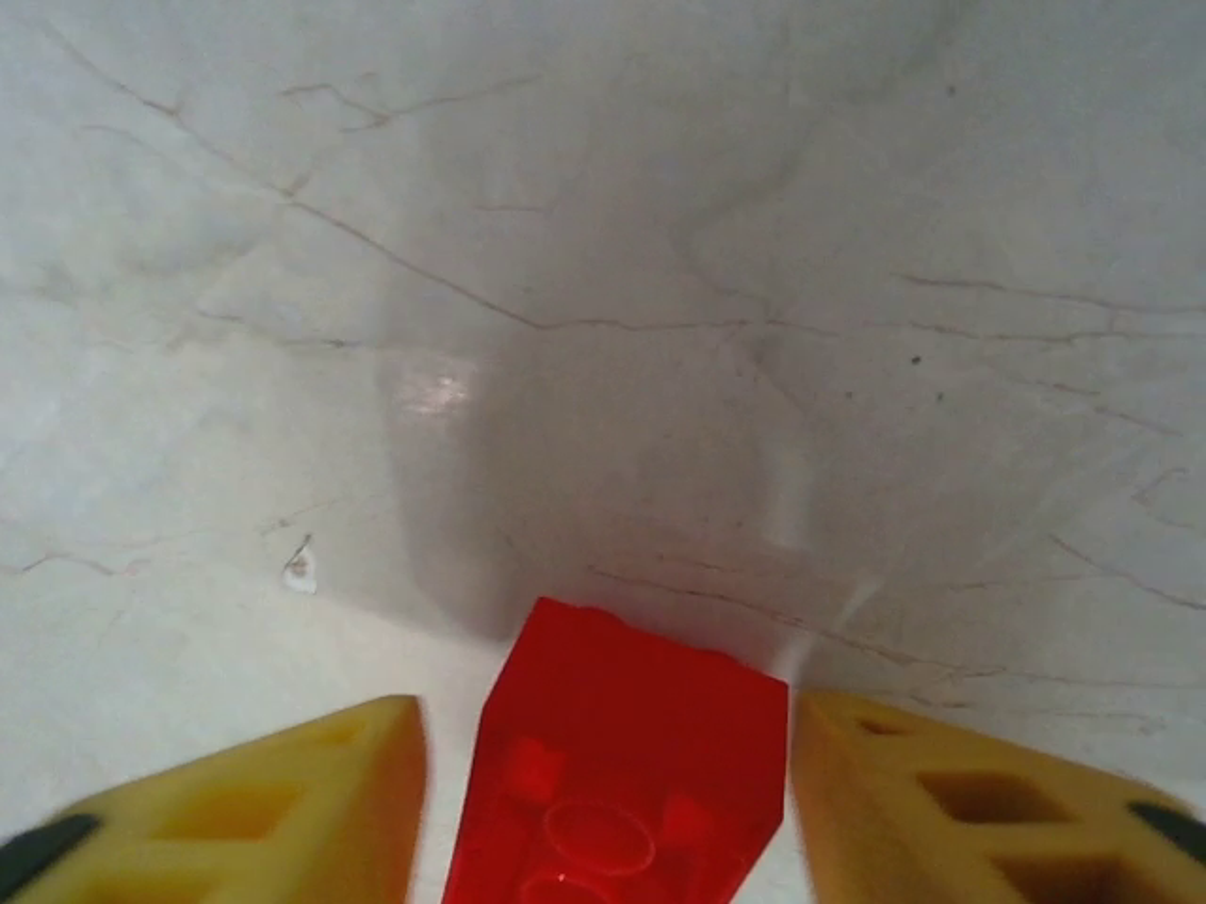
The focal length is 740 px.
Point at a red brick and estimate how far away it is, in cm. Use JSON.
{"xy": [620, 752], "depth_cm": 7.4}
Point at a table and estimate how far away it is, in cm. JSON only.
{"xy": [605, 283], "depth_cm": 7.5}
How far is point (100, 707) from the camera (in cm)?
13.9
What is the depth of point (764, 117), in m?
0.064
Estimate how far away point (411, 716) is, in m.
0.086
